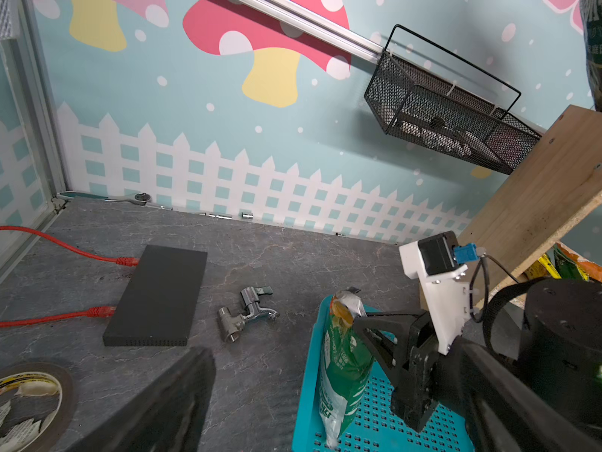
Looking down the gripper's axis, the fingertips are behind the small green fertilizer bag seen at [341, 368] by 12 cm.
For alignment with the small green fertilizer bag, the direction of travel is right.
